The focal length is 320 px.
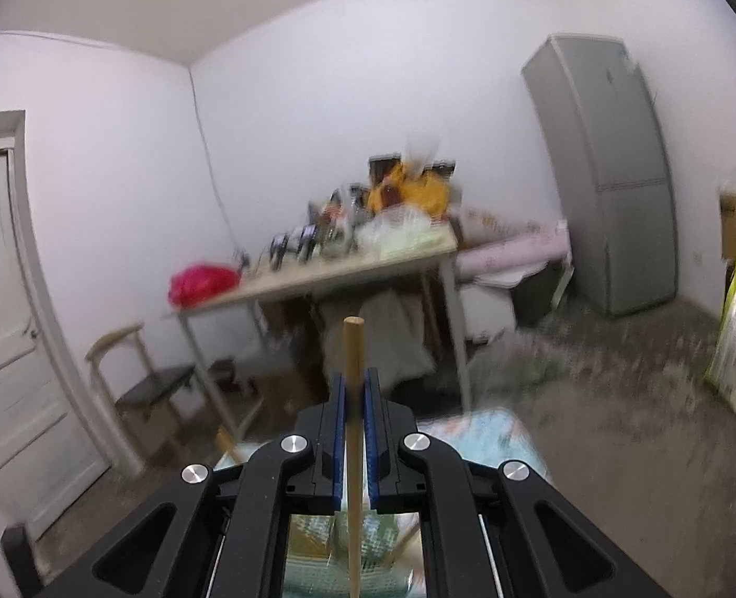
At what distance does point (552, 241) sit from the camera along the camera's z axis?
1.72 m

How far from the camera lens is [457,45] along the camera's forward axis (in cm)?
168.7

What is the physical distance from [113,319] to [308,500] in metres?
1.84

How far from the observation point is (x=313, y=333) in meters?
1.70

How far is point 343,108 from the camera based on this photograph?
2.00 meters

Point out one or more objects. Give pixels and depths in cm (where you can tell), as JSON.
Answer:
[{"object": "cluttered table", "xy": [344, 272], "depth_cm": 99.3}, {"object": "utensil holder", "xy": [313, 549]}]

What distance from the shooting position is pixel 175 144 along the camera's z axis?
6.395 feet

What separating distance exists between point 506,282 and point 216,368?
1841mm

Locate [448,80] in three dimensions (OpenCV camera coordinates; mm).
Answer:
(574, -1504, 1798)

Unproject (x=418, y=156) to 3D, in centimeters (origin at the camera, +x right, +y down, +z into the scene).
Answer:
(30.6, -85.1, 177.5)

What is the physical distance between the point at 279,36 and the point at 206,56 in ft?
2.47

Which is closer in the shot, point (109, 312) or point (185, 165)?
point (109, 312)

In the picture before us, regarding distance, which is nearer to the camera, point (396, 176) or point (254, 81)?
point (396, 176)

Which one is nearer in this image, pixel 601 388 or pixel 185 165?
pixel 601 388

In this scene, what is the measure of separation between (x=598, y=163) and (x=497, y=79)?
3.188ft

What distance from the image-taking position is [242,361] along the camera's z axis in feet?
4.54

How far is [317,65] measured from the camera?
1.92 m

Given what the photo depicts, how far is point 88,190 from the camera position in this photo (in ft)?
3.99
